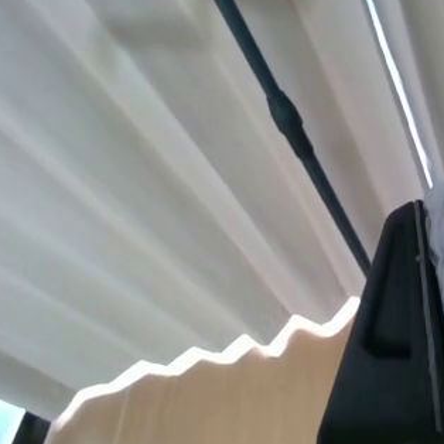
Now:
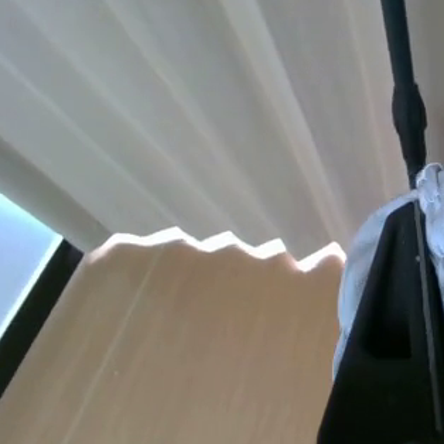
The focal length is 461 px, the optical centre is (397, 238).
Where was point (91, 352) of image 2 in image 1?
out of view
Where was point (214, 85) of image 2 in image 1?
[136, 192]
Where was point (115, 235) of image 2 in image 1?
[80, 392]
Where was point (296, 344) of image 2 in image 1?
[287, 424]
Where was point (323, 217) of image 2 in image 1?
[275, 293]
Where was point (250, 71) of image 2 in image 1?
[165, 169]
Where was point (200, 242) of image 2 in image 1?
[167, 367]
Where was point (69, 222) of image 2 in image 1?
[31, 393]
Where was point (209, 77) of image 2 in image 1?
[131, 185]
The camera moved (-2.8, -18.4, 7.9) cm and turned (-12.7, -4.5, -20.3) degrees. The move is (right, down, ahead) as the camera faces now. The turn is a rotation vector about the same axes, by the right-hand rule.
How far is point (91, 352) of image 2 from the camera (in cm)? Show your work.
In image 1: out of view, so can't triangulate
Estimated depth ~ 135.0 cm
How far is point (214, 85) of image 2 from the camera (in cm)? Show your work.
In image 1: (136, 192)
Lens distortion: small
Without the rotation = (136, 192) rotated by (12.7, 4.5, 20.3) degrees = (216, 4)
Parallax in y = 4 - 85 = -81 px
Pixels from centre = 4 - 238 = -234 px
Depth = (focal length * move down - pixels from centre * move ahead) / parallax = (461 * (-18.4) - (-234) * 7.9) / (-81) = (-8482.4 - (-1848.6)) / (-81) = -6633.8 / (-81) = 81.9 cm
